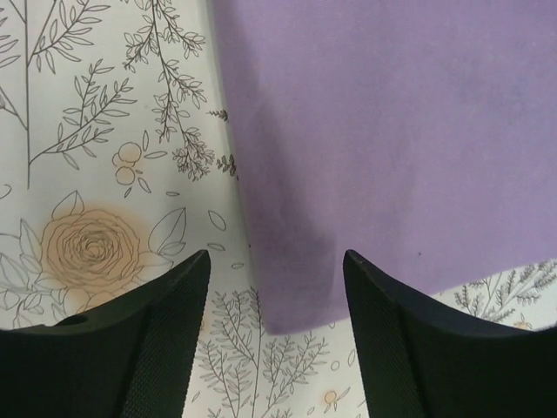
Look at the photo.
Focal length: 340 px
- depth to the surface at <187, 262>: 0.126 m
- the surface at <362, 341> observed depth: 0.118 m
- camera depth of the surface at <367, 367>: 0.111 m
- farther of the surface at <366, 178> and the surface at <52, 123>: the surface at <366, 178>
